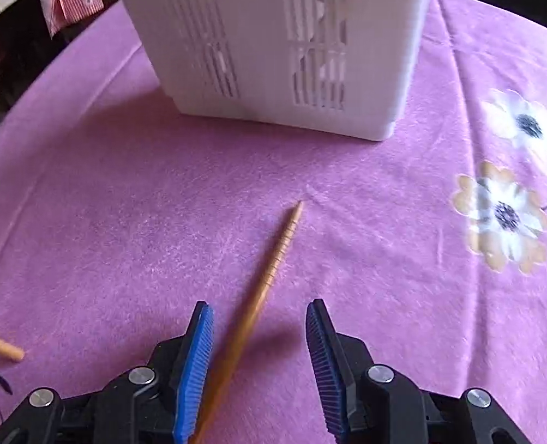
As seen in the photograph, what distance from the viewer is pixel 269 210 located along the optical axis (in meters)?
0.157

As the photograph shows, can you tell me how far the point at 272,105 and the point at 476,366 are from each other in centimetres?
15.7

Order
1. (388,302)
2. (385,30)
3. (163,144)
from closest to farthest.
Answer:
(385,30) < (388,302) < (163,144)

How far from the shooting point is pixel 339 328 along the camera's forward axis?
5.04 inches

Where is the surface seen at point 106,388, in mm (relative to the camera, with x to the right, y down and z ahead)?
(-42, 42, 70)

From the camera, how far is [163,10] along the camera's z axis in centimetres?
12.5

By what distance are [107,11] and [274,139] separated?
1.098 feet

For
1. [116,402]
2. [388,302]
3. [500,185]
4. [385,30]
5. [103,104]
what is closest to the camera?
[116,402]

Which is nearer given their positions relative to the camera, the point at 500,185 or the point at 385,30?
the point at 385,30

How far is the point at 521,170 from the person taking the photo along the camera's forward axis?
15.5cm

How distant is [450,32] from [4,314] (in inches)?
15.22

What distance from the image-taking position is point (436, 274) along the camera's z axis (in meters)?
0.134

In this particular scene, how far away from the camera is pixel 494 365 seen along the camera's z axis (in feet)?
0.362

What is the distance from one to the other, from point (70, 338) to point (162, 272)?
0.195 ft

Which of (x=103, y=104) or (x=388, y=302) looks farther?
(x=103, y=104)

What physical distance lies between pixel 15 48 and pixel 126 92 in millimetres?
1803

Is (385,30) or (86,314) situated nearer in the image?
(385,30)

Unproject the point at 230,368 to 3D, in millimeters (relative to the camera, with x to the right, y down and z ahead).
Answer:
(-17, 58, 124)

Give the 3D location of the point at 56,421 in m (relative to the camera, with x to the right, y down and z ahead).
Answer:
(-0.050, 0.047, 0.056)

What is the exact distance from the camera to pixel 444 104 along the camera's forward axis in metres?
0.182

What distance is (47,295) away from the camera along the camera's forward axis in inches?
5.77

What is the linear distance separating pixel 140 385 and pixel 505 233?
0.167 m

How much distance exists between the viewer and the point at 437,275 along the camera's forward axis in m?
0.133
